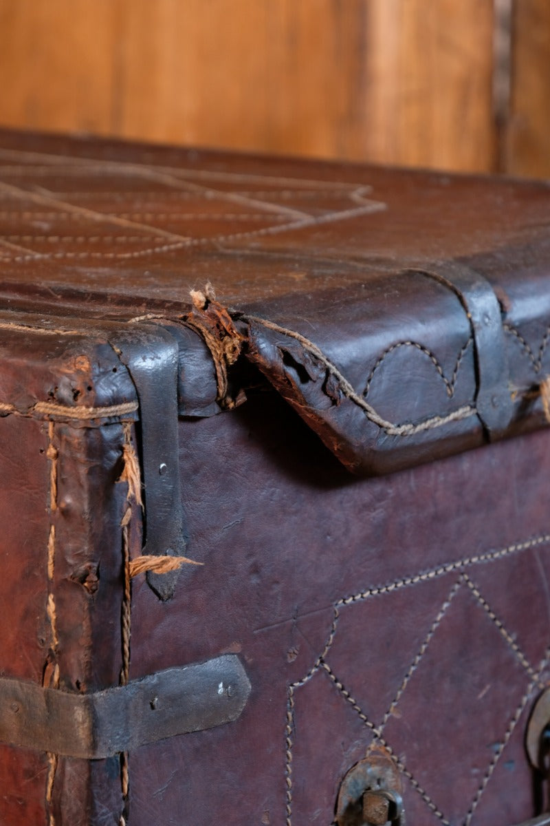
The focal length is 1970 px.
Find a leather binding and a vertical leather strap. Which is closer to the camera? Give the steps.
Leather binding: at (482, 343), depth ≈ 103.0 cm
Vertical leather strap: at (157, 440), depth ≈ 88.5 cm
Comparison: 88.5 < 103.0
Closer to the camera: vertical leather strap
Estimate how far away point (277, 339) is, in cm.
91.2
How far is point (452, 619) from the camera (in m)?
1.068
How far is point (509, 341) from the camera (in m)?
1.048
